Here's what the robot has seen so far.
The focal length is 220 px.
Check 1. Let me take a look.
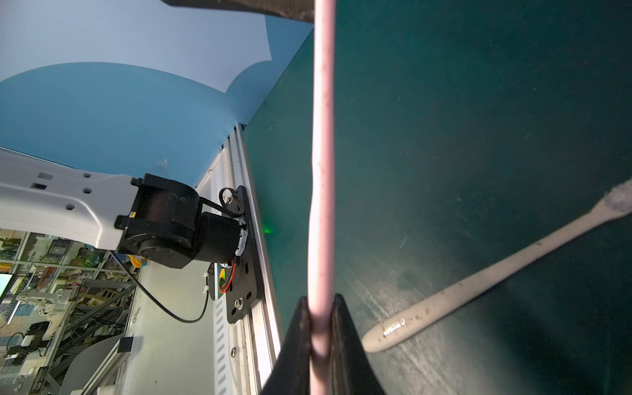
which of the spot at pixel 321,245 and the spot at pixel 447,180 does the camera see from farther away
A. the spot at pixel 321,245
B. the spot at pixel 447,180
B

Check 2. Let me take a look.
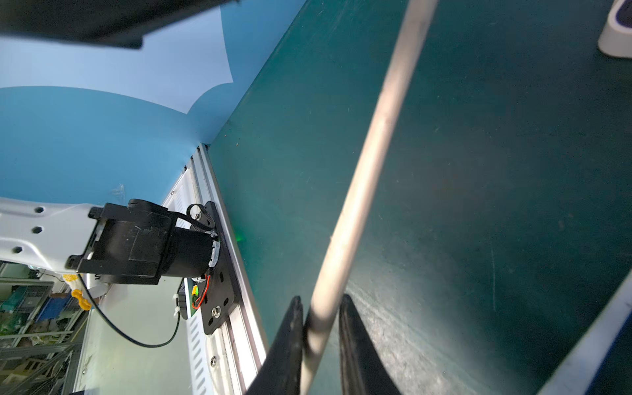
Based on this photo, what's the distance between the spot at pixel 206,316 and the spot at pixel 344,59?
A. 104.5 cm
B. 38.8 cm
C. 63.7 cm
B

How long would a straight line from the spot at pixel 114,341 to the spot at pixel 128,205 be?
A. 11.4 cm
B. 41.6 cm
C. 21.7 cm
B

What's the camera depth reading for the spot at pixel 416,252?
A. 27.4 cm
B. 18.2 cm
B

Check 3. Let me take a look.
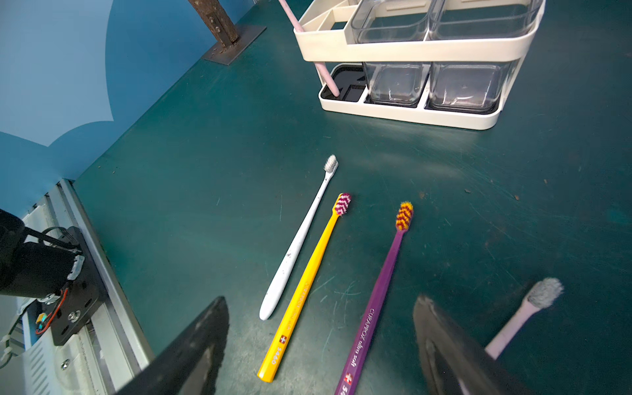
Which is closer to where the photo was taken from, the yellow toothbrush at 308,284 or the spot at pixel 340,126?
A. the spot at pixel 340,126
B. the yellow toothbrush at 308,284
B

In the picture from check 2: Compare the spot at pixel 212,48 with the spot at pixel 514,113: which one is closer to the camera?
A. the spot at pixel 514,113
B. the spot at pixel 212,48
A

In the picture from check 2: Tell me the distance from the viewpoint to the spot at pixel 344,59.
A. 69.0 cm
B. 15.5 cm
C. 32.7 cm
C

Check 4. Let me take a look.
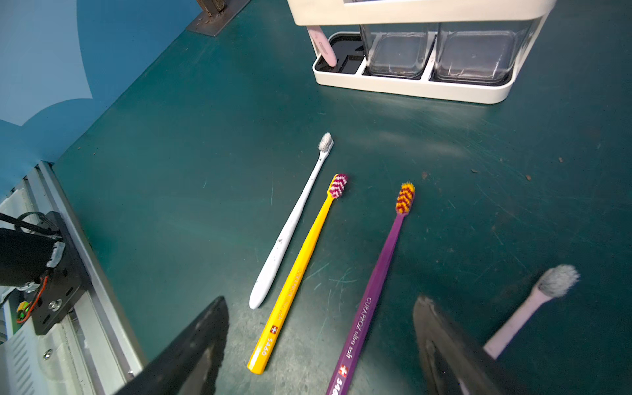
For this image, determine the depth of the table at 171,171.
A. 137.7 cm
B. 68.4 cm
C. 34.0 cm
C

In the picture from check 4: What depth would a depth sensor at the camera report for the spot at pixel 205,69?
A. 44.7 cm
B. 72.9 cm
A

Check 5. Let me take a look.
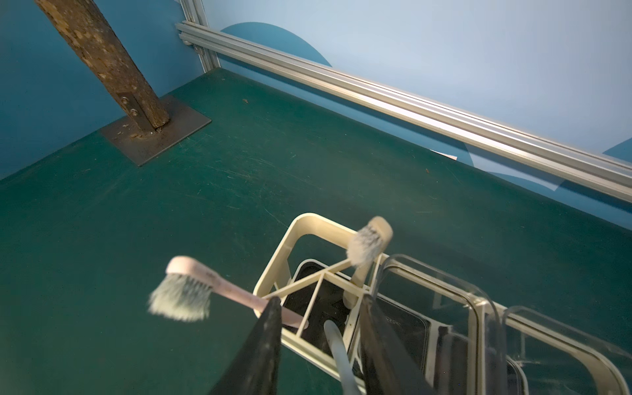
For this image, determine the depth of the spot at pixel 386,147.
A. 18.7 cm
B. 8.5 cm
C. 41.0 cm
C

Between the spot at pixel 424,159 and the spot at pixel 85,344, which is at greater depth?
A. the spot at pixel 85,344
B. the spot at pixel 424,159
B

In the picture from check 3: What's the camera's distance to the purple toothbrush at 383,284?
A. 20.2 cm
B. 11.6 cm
A

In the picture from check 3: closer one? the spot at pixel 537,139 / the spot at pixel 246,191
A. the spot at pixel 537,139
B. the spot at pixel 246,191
A

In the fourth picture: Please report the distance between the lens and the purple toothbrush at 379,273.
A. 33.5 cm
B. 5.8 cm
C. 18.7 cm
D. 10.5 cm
C

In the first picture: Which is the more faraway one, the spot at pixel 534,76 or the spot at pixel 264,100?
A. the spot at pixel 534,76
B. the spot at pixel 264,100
B

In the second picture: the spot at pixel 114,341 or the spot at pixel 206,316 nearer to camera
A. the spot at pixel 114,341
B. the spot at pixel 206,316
B

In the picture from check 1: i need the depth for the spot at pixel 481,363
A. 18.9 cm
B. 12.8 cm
B

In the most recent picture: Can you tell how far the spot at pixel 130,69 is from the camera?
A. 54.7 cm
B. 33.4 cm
B

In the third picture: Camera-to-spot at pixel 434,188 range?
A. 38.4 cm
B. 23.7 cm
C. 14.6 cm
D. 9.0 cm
B

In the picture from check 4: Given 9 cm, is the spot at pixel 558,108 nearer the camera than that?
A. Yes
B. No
B

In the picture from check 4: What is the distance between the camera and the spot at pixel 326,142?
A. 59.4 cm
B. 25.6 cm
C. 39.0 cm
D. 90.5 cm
B

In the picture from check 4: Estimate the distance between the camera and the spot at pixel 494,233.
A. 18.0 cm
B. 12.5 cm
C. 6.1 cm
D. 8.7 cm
A

